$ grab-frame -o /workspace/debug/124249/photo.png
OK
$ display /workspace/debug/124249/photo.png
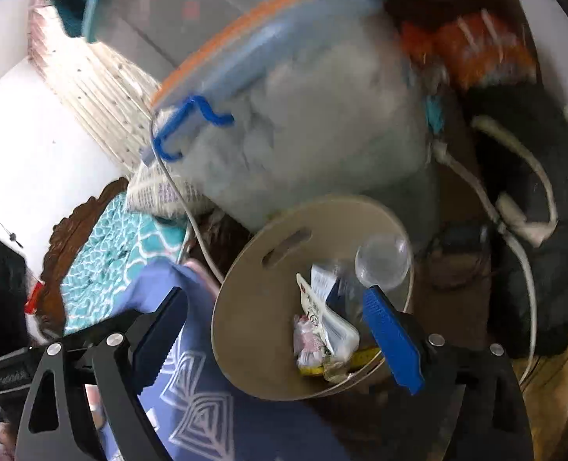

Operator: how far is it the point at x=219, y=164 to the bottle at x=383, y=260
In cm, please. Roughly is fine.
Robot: About 27 cm.
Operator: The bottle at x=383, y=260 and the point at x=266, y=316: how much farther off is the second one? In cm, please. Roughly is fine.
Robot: About 13 cm.
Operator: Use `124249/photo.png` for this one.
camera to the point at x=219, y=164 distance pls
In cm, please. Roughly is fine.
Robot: About 35 cm.
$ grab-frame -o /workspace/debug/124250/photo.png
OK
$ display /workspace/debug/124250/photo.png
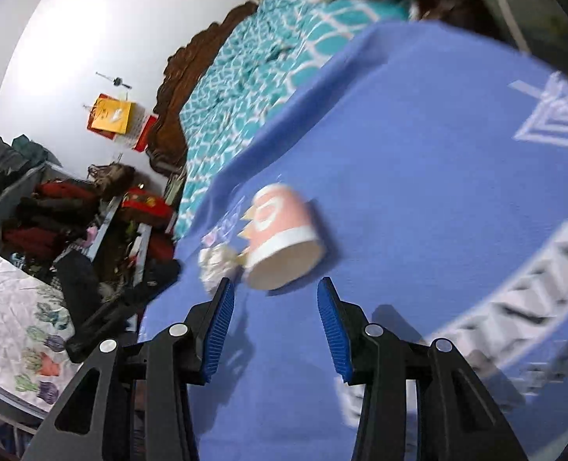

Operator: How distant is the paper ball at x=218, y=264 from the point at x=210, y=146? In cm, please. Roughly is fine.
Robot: About 77 cm.
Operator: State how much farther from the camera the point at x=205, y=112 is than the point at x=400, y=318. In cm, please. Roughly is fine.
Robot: About 138 cm.
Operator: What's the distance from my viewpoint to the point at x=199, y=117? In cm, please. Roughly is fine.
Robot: About 156 cm.
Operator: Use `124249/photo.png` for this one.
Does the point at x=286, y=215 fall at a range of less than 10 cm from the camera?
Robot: No.
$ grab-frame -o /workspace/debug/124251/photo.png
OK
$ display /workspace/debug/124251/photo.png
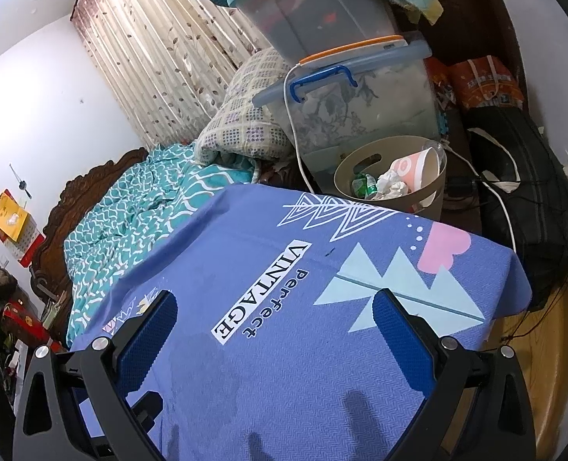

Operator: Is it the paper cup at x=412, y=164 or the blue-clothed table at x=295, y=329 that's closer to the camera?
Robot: The blue-clothed table.
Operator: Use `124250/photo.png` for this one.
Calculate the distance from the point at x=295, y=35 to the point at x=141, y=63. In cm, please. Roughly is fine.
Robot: About 168 cm.
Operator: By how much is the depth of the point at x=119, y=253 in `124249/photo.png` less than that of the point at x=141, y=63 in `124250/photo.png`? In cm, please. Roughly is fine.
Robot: 44 cm.
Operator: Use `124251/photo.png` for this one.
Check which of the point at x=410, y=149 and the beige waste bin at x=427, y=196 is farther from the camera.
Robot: The point at x=410, y=149.
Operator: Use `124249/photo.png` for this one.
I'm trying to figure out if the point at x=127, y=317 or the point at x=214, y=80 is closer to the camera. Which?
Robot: The point at x=127, y=317.
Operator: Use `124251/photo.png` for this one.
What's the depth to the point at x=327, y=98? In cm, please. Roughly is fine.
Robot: About 48 cm.
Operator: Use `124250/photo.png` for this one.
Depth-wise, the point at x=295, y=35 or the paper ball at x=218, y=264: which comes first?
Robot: The paper ball at x=218, y=264.
